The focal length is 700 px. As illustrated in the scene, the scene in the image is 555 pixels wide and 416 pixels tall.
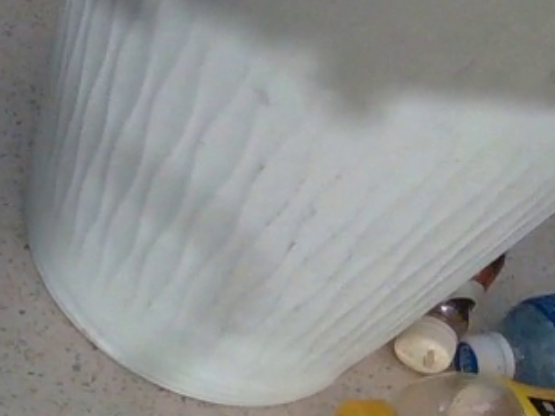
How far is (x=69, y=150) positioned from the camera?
282 millimetres

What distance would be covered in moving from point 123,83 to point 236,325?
0.111 meters

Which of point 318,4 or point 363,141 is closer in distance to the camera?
point 318,4

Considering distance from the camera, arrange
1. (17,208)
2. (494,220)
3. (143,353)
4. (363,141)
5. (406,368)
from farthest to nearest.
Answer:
(406,368) → (17,208) → (143,353) → (494,220) → (363,141)

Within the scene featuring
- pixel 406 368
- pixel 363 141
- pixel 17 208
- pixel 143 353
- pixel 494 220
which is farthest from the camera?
pixel 406 368

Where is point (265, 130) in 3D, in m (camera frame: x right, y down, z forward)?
(-0.004, -0.024, 0.218)

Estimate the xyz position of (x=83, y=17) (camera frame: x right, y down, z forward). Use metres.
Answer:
(-0.070, -0.069, 0.246)

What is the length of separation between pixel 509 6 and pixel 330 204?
0.083m

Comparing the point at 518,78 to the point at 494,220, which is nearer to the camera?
the point at 518,78

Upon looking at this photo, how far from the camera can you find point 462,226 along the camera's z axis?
250 millimetres

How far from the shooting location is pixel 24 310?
1.084 ft

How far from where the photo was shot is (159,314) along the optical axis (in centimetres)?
29.7

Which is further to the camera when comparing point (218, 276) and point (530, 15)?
point (218, 276)

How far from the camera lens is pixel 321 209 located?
236 mm

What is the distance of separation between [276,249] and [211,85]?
0.220 feet

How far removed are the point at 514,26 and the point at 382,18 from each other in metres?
0.031

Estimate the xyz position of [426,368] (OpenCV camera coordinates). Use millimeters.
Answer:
(83, 92, 414)

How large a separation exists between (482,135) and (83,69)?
14.1 centimetres

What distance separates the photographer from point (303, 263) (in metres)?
0.257

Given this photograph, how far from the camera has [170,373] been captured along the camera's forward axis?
32.6cm

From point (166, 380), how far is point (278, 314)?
82 millimetres

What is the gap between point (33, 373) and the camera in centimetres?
31.2

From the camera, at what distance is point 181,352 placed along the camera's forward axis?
0.311 m
